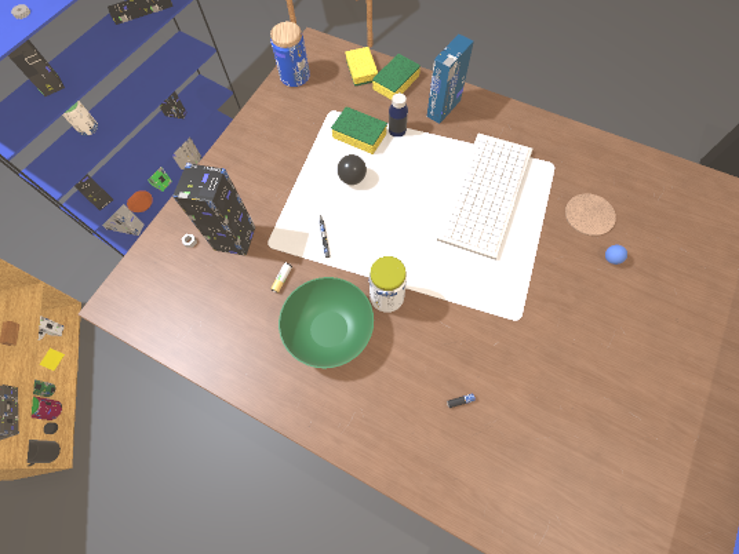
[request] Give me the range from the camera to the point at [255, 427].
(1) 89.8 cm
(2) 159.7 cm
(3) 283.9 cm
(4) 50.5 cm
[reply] (2)
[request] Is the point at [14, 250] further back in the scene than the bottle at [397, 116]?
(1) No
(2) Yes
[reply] (2)
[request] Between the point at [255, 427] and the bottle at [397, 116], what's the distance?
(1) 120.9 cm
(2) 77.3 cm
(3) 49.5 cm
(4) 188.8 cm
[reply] (1)
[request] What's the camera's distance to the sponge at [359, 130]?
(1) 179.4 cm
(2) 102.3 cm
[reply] (2)
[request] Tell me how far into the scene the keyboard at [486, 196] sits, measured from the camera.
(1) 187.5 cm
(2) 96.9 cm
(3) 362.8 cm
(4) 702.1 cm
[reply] (2)
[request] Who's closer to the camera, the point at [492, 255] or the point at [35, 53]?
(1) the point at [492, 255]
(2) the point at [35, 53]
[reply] (1)
